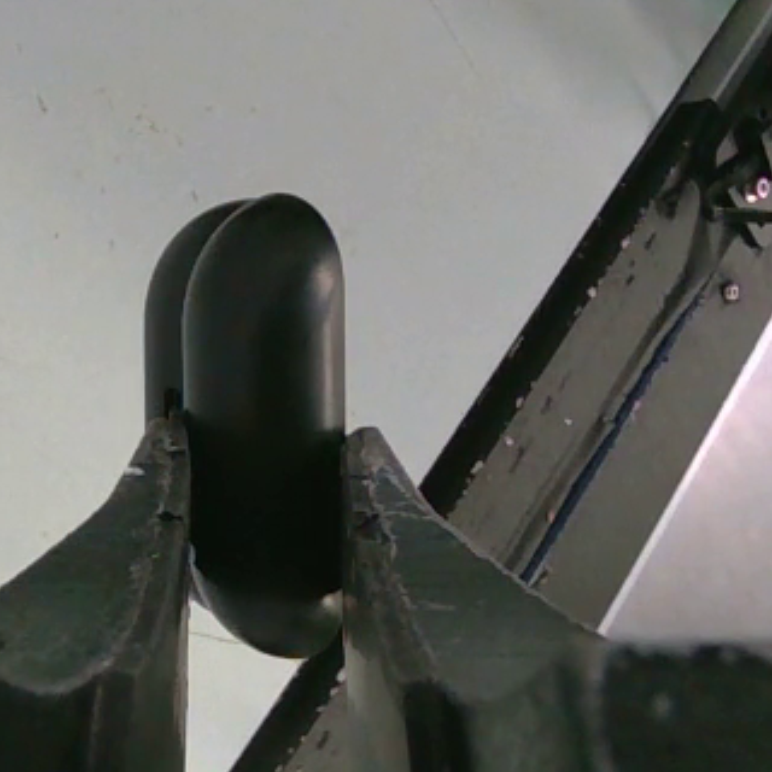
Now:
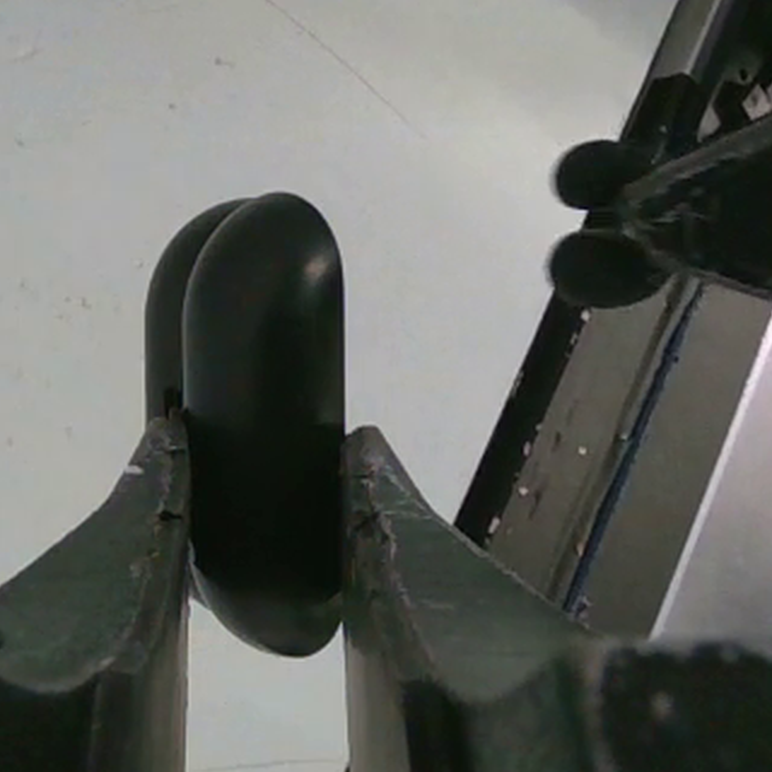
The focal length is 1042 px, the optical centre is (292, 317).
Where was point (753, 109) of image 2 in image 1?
[770, 145]
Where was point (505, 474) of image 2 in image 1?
[493, 425]
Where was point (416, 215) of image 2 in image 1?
[460, 148]
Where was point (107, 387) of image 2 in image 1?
[158, 214]
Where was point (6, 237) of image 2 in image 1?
[99, 43]
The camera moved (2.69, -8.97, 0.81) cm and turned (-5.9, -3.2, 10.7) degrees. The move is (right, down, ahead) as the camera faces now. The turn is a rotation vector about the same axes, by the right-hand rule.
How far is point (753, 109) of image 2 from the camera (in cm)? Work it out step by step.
Match in image 1: (770, 145)
Lens distortion: small
With the camera's turn undone = (770, 145) rotated by (5.9, 3.2, -10.7) degrees = (803, -71)
Disparity in y = -71 - 109 = -180 px
Pixels from centre = -71 - 317 = -388 px
Depth = (focal length * move down - pixels from centre * move ahead) / disparity = (1042 * (-8.97) - (-388) * 0.81) / (-180) = (-9346.74 - (-314.28)) / (-180) = -9032.46 / (-180) = 50.2 cm
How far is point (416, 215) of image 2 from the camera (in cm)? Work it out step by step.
Match in image 1: (460, 148)
Lens distortion: small
With the camera's turn undone = (460, 148) rotated by (5.9, 3.2, -10.7) degrees = (479, -1)
Disparity in y = -1 - 215 = -216 px
Pixels from centre = -1 - 317 = -318 px
Depth = (focal length * move down - pixels from centre * move ahead) / disparity = (1042 * (-8.97) - (-318) * 0.81) / (-216) = (-9346.74 - (-257.58)) / (-216) = -9089.16 / (-216) = 42.1 cm
